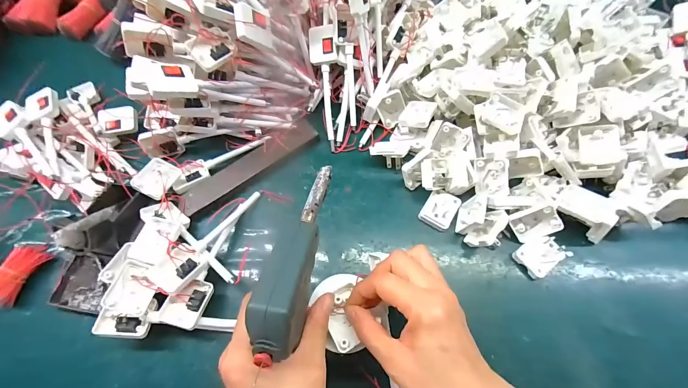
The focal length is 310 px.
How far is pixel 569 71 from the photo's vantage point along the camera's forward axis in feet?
1.250

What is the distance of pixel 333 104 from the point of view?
45.4 cm

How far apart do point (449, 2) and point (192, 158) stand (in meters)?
0.435

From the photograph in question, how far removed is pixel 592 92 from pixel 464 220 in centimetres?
20.7

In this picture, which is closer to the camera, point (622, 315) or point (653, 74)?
point (622, 315)

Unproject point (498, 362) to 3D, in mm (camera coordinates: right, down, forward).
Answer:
(156, 171, 311)

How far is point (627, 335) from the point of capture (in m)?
0.319

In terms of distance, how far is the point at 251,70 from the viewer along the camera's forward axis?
39.0cm

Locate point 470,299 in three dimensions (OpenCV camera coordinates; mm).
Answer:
(140, 116, 338)

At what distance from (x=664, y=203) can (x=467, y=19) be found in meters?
0.332

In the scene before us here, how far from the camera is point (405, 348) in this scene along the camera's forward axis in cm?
21.5

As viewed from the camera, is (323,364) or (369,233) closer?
(323,364)

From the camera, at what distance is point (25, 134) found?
1.285ft

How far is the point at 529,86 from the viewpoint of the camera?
37.8 cm

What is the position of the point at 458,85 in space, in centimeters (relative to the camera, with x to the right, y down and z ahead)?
(14.0, -13.2, 37.5)

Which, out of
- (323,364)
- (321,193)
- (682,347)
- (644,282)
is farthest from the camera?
(644,282)

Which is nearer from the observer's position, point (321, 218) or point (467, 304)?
point (467, 304)

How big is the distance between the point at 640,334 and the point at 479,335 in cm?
16.5

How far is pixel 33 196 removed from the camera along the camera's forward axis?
40.7 centimetres

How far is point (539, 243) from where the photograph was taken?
35.4 centimetres

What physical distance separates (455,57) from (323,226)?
281 millimetres

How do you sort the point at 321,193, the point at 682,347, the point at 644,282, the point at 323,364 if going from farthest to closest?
the point at 644,282
the point at 682,347
the point at 321,193
the point at 323,364

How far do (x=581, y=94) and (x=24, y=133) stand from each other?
0.694m
